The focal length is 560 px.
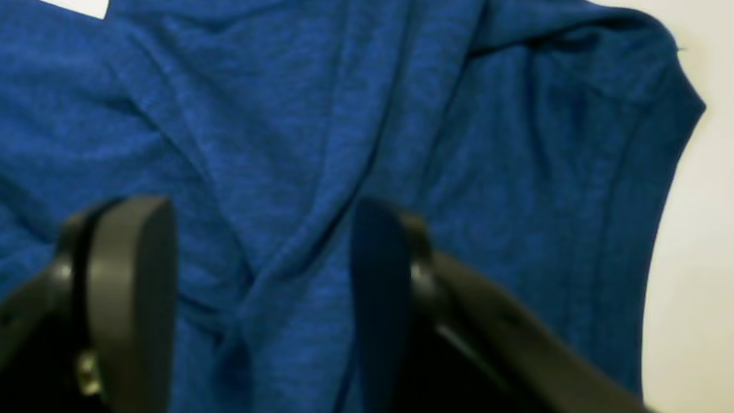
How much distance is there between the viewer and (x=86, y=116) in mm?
220

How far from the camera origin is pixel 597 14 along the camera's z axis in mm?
210

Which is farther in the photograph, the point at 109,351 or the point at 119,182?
the point at 119,182

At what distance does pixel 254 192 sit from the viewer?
20.4 cm

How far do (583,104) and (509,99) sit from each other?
26 mm

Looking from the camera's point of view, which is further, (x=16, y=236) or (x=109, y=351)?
(x=16, y=236)

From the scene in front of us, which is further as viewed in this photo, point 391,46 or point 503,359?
point 391,46

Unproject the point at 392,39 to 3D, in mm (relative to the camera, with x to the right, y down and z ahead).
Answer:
(7, -58, 207)

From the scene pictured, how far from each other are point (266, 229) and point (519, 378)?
143 millimetres

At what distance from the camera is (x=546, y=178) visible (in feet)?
0.674

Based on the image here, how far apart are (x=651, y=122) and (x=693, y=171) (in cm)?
2.1

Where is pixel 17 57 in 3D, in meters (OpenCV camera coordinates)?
(-0.148, -0.064, 0.228)

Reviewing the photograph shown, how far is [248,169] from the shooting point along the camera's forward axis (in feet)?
0.677

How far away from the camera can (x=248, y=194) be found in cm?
20.4

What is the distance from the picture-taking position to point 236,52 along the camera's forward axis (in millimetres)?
216

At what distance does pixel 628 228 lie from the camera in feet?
0.660

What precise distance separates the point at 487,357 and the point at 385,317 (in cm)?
2.6

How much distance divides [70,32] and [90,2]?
1.8 cm

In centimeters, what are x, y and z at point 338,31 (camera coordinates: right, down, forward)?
(-1.1, -6.3, 21.4)

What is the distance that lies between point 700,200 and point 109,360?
0.194 meters

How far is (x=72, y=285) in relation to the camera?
0.076m
